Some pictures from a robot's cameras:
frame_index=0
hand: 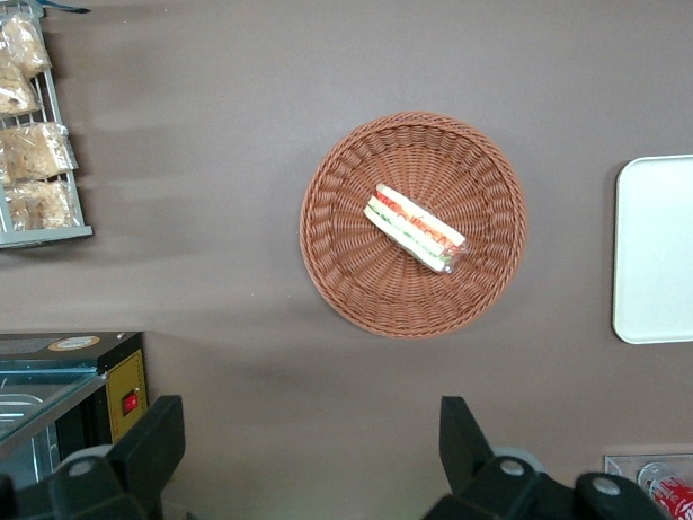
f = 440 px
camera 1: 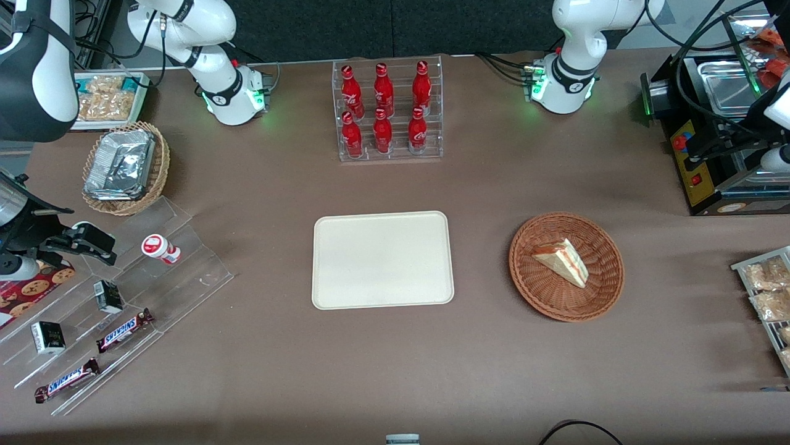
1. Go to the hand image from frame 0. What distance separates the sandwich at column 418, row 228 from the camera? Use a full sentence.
Measured from the camera, the sandwich at column 418, row 228 is 0.526 m away.
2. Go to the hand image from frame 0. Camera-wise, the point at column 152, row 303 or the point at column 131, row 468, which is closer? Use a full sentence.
Between the point at column 152, row 303 and the point at column 131, row 468, the one that comes first in depth is the point at column 131, row 468.
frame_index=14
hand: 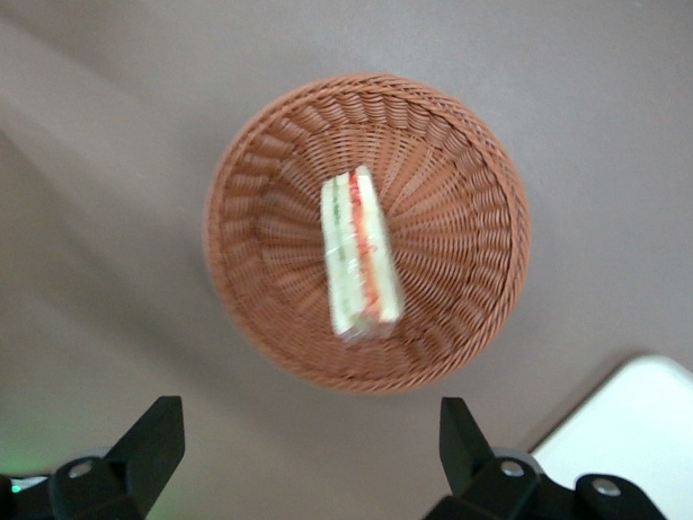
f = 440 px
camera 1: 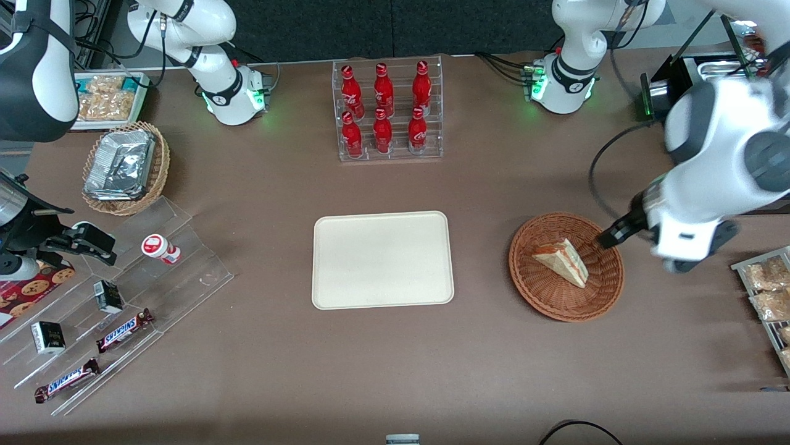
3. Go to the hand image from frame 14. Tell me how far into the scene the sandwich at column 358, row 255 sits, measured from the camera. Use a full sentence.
Measured from the camera, the sandwich at column 358, row 255 is 0.354 m away.
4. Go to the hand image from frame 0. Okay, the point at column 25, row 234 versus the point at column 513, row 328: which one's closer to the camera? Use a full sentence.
Between the point at column 25, row 234 and the point at column 513, row 328, the one more in the foreground is the point at column 25, row 234.
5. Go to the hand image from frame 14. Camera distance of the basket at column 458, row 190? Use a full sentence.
The distance between the lens and the basket at column 458, row 190 is 0.411 m.
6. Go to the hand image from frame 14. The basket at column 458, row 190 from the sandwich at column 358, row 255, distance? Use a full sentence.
Taking depth into account, the basket at column 458, row 190 and the sandwich at column 358, row 255 are 0.127 m apart.
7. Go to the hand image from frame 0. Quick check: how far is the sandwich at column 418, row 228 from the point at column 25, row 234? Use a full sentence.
The distance separating the sandwich at column 418, row 228 and the point at column 25, row 234 is roughly 0.457 m.
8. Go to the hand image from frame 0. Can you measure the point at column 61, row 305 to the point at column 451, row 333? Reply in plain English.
Straight-line distance, the point at column 61, row 305 to the point at column 451, row 333: 0.580 m.
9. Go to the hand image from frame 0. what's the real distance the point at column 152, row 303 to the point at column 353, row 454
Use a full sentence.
The distance separating the point at column 152, row 303 and the point at column 353, row 454 is roughly 0.378 m.
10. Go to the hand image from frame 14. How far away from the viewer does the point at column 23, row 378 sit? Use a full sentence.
The camera's distance to the point at column 23, row 378 comes out to 0.545 m.
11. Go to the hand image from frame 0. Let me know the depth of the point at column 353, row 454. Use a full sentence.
The distance from the camera to the point at column 353, row 454 is 0.667 m.
